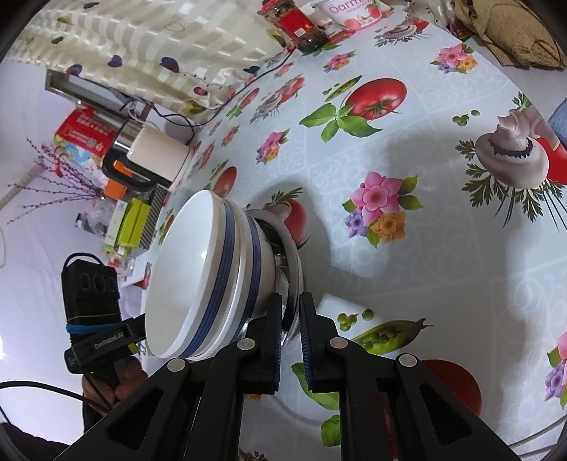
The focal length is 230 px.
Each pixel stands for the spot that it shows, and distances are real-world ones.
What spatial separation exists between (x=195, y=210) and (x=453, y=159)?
0.180m

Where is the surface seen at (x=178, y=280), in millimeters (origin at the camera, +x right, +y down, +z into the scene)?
(-87, 40, 169)

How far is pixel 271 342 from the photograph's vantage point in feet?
0.261

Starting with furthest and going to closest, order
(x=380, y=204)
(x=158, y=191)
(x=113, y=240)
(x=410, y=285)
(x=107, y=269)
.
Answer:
(x=158, y=191), (x=113, y=240), (x=107, y=269), (x=380, y=204), (x=410, y=285)

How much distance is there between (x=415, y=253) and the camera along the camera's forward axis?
4.52 inches

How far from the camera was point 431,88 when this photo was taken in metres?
0.135

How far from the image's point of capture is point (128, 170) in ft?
1.634

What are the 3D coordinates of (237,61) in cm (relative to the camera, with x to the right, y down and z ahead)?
(-11.9, -44.2, 45.4)

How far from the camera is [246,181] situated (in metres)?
0.285

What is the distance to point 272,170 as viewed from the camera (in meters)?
0.251

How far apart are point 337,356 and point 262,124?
0.333 meters

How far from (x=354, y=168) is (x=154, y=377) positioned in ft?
0.598

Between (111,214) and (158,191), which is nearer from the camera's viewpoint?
(158,191)

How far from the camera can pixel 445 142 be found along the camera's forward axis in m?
0.118

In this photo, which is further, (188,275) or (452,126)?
(188,275)

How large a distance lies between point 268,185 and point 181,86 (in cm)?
56.4

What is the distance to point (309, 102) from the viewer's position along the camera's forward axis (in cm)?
25.5

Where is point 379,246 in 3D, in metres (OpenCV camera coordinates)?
(0.061, 0.010, 0.133)

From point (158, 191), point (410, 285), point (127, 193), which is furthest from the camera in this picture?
point (127, 193)

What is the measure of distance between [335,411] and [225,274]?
0.370 feet

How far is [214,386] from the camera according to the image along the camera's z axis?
0.053 m

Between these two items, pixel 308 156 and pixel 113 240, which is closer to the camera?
pixel 308 156

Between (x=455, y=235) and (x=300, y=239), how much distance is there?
0.387ft
